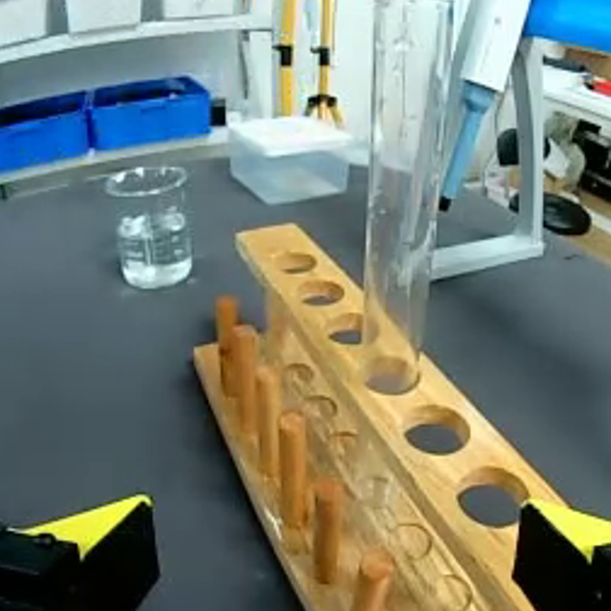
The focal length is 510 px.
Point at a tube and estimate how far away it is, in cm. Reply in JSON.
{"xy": [413, 27], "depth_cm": 10.6}
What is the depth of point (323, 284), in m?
0.23
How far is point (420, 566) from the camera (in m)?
0.19
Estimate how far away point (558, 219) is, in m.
1.65
